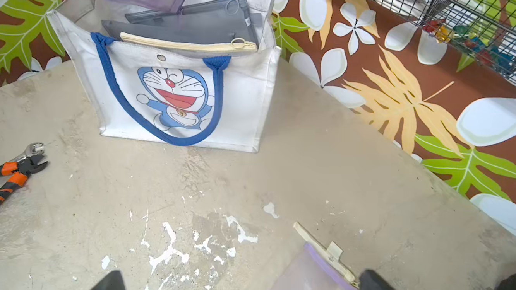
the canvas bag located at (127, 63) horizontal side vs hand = left
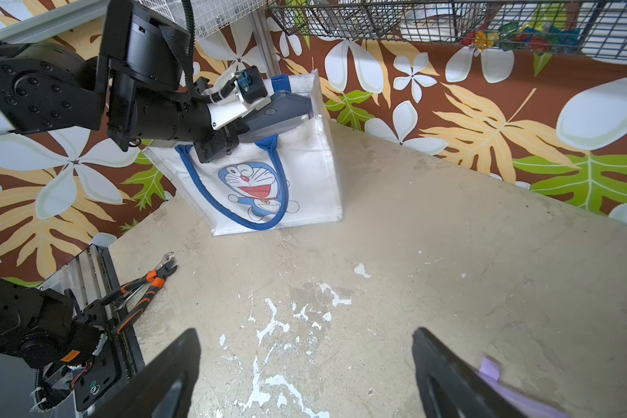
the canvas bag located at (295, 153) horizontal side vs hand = left
